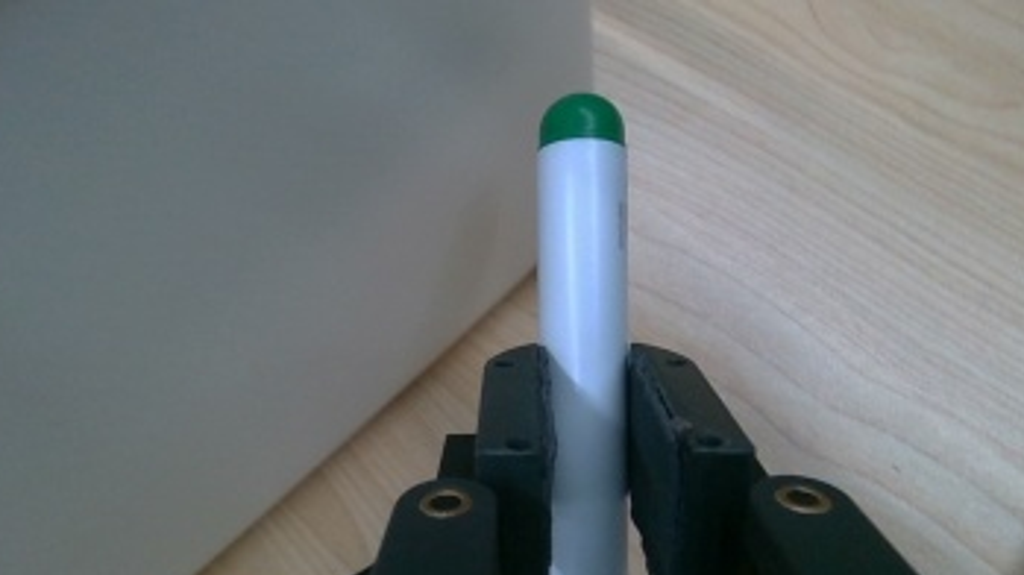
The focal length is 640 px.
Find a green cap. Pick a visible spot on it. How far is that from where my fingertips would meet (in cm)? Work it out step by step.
Where the fingertips would meet: at (580, 389), depth ≈ 11.2 cm
Green cap: at (579, 118), depth ≈ 9.7 cm
Forward = object depth - fingertip depth = 9.7 - 11.2 = -1.5 cm
Right of the fingertips ≈ -0.1 cm
Down from the fingertips ≈ -4.2 cm
Total distance = √(forward² + right² + down²) = √((-1.5)² + (-0.1)² + (-4.2)²) = 4.5 cm
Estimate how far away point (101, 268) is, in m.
0.084
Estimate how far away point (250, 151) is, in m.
0.088
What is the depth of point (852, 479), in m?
0.167
